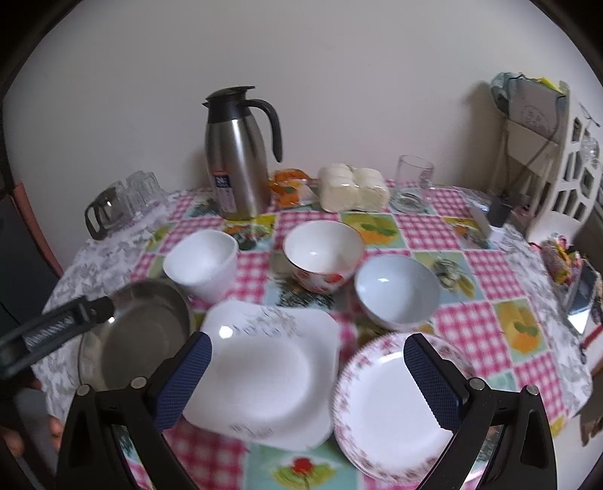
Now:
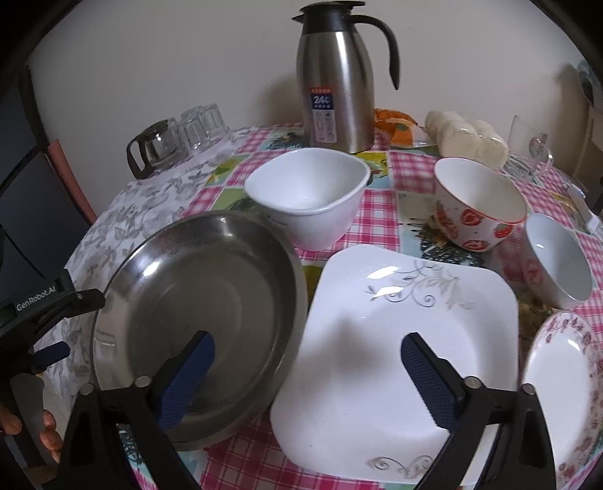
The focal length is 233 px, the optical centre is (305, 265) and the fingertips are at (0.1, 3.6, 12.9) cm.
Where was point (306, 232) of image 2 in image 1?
[200, 294]
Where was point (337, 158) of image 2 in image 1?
[218, 238]
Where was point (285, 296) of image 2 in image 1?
[189, 334]
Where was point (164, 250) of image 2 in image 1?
[120, 305]
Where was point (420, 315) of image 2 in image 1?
[269, 342]
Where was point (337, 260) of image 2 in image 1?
[213, 312]
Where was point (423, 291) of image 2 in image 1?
[270, 327]
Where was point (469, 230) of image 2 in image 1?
[307, 282]
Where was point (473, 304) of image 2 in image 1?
[305, 333]
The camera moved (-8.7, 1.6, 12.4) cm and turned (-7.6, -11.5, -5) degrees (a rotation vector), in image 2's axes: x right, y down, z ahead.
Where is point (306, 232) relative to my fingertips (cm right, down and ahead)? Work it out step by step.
Same point in image 1: (200, 294)
Lens distortion: too large to triangulate
Estimated depth: about 19.7 cm
Right of the camera = (x - centre x) * depth / focal length = (306 - 305) * 19.7 / 233 = 0.1 cm
Down from the camera = (y - centre y) * depth / focal length = (232 - 265) * 19.7 / 233 = -2.8 cm
From the fingertips = (right, down, depth) - fingertips = (0.1, -2.8, 19.7) - (0.1, 3.6, 12.9) = (0.0, -6.4, 6.8) cm
Would closing now pinch that exact spot? no
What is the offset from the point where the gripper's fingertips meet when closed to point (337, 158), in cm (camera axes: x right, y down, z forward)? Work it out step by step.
Same point in image 1: (218, 238)
Lens distortion: too large to triangulate
Estimated depth: about 22.8 cm
Right of the camera: about 3.4 cm
Down from the camera: about -11.5 cm
From the fingertips = (right, down, depth) - fingertips = (3.4, -11.5, 22.8) - (0.1, 3.6, 12.9) = (3.3, -15.1, 9.9) cm
Would closing now pinch that exact spot? no
